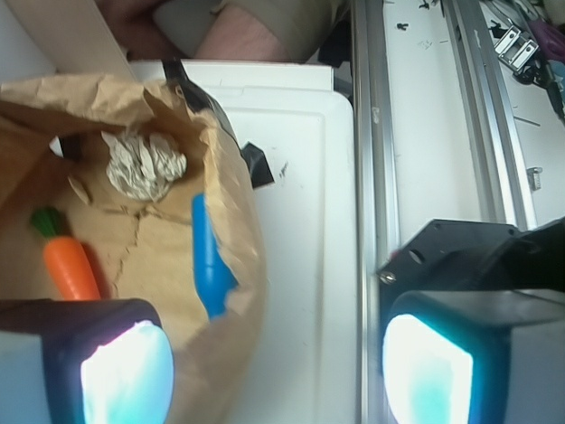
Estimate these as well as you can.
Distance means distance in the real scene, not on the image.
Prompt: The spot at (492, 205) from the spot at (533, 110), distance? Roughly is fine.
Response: 15 centimeters

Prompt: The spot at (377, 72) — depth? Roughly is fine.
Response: 29 centimeters

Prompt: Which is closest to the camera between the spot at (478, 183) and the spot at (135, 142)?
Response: the spot at (135, 142)

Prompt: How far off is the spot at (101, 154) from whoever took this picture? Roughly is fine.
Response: 25 centimeters

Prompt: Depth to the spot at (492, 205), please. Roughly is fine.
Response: 25 centimeters

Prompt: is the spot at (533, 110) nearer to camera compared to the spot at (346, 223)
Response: no

